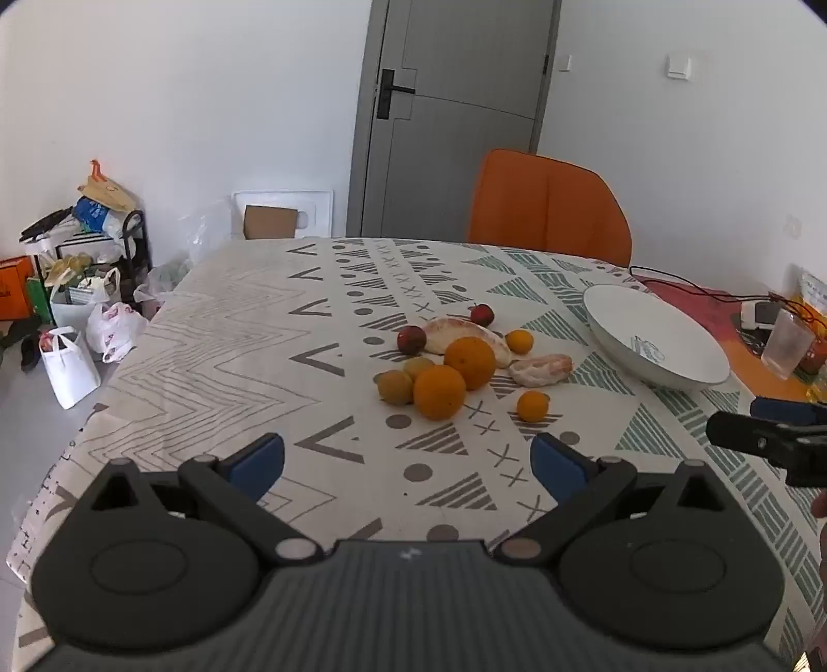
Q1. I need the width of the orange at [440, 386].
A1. 3.7cm

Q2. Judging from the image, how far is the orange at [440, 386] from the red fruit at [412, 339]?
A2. 7.2cm

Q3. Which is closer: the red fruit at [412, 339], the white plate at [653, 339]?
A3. the red fruit

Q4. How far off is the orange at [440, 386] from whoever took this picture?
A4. 26.1cm

